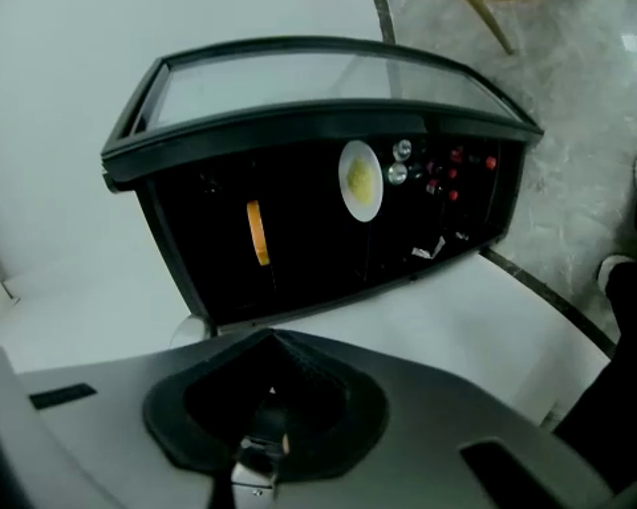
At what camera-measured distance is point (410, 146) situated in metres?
0.457

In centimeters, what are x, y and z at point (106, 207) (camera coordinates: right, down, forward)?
(-89.5, -18.6, 55.1)

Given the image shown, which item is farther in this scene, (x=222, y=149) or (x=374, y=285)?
(x=374, y=285)

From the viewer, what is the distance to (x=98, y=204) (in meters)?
0.531

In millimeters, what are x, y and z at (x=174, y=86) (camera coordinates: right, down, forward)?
(-252, -310, 233)

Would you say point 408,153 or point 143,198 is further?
point 408,153

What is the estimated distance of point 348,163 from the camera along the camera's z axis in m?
0.375

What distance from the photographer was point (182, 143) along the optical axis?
0.159m

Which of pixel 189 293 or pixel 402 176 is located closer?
pixel 189 293

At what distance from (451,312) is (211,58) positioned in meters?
0.872

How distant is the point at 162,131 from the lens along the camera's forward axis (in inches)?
5.49

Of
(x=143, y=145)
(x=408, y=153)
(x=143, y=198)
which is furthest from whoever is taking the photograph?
(x=408, y=153)

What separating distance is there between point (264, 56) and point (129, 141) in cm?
38.0

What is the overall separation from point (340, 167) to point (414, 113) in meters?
0.199

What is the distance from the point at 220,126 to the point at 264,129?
47 mm

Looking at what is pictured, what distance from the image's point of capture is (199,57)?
26.0 centimetres

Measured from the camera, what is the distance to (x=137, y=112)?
0.161 m

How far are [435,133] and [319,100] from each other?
20.4 cm

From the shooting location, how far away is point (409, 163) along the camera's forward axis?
1.641ft

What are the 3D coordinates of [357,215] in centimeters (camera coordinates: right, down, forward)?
(7.9, -7.7, 39.9)

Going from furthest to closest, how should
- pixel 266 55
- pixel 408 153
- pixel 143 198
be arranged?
pixel 408 153
pixel 266 55
pixel 143 198

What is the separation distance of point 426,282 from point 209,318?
0.582 meters

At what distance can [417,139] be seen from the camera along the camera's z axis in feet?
1.492
